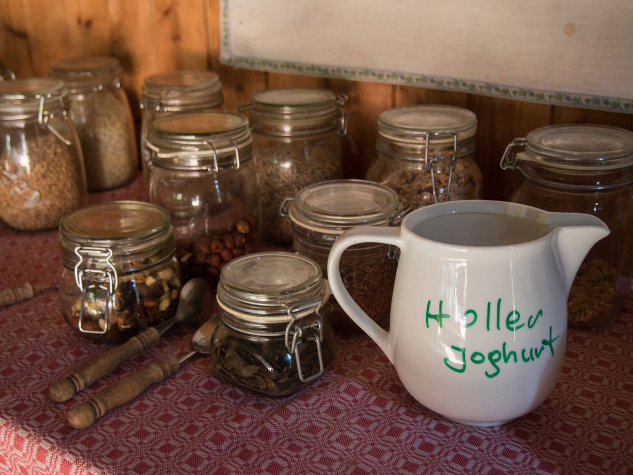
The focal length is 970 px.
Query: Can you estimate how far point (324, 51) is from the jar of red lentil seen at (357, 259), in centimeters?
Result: 30.5 cm.
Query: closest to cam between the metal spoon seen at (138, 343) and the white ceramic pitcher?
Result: The white ceramic pitcher.
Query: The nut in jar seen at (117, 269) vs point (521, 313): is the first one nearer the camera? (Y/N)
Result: N.
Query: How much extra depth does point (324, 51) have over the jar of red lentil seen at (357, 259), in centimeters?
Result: 22.2 cm.
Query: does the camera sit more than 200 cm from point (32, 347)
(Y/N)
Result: N.
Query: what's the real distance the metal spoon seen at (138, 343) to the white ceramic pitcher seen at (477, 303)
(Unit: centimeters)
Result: 28.6 cm.
